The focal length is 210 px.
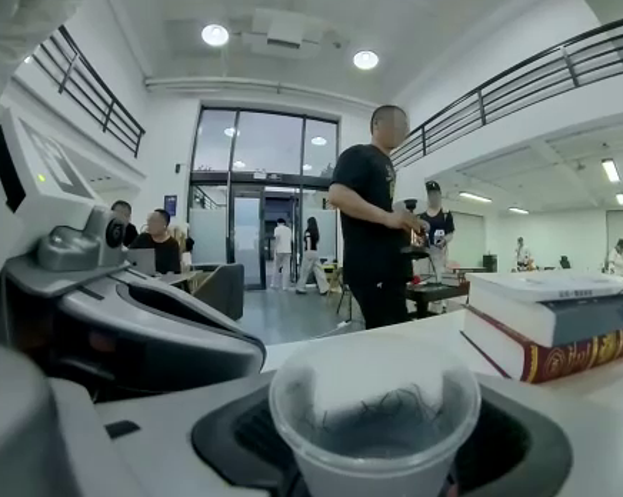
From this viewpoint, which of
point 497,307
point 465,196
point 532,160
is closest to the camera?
point 497,307

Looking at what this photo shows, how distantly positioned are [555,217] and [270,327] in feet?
23.16

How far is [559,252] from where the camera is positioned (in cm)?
314.5

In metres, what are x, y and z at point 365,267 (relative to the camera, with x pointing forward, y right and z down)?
(0.896, 0.227, 0.082)

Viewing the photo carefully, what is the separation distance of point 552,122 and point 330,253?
5150 millimetres

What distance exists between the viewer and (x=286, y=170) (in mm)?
5355

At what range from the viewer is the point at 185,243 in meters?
4.11

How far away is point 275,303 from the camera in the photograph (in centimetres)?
400.1

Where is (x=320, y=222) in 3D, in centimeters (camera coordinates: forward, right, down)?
(559.7, 22.7, -68.5)

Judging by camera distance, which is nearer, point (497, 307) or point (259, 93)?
point (497, 307)

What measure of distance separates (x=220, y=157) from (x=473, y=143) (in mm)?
5248

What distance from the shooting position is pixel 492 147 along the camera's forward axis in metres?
2.21

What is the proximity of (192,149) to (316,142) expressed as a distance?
2.98 m

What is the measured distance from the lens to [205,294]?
1.19m

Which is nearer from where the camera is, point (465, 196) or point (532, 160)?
point (532, 160)

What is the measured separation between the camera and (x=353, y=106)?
5.21m

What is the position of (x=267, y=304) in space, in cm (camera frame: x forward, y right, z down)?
(393.1, -81.8, 101.1)

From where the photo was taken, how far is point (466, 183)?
3.76m

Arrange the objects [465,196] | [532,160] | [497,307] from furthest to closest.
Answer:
1. [465,196]
2. [532,160]
3. [497,307]

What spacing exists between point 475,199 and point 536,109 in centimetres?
324.1

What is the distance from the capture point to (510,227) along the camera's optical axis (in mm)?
4562

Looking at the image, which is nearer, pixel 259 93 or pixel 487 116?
pixel 487 116

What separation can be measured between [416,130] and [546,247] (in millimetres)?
4735
